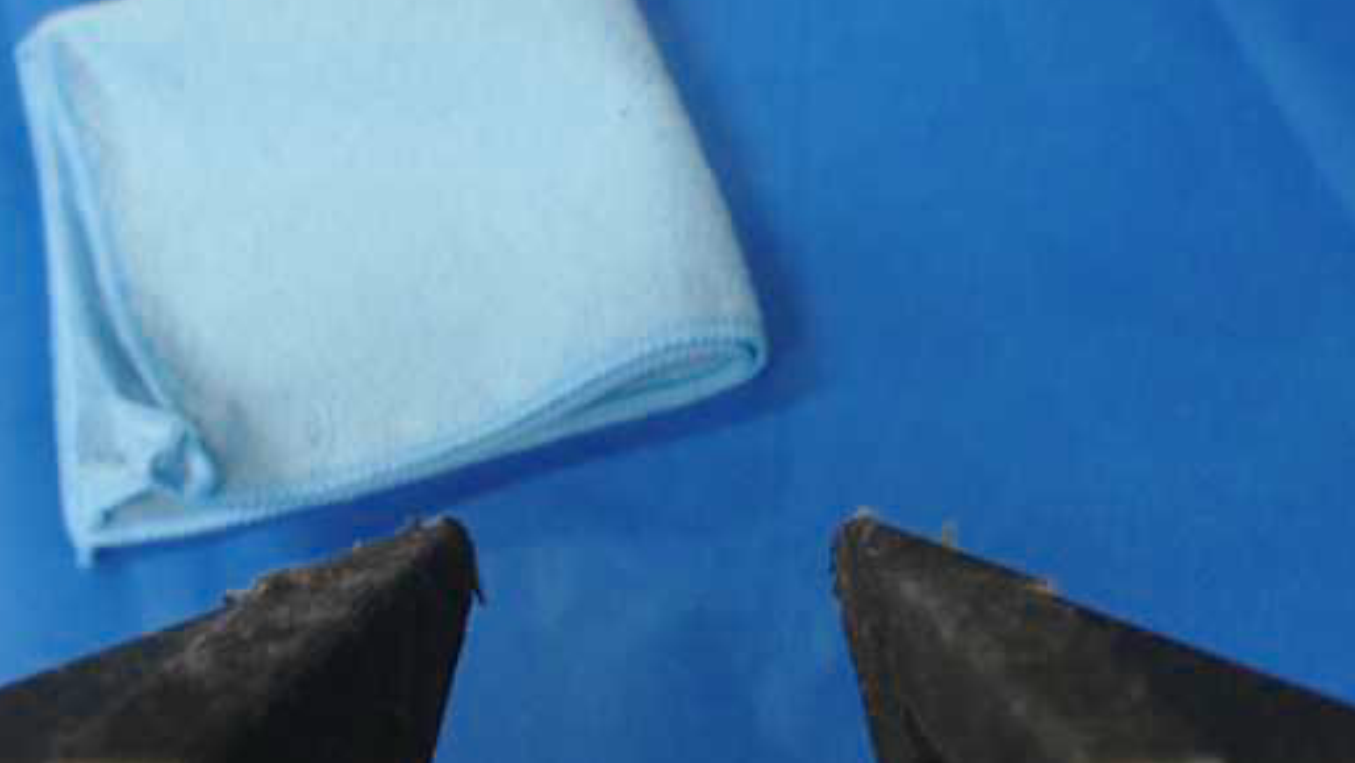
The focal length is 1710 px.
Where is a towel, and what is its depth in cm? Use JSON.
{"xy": [374, 203], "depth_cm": 36.8}
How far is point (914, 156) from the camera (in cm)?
37.9
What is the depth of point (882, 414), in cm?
35.0
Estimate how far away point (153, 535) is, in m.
0.341
